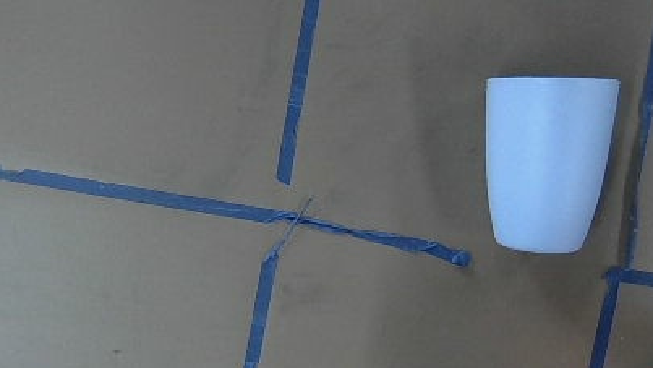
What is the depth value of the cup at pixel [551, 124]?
about 0.446 metres
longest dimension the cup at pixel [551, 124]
about 0.105 metres
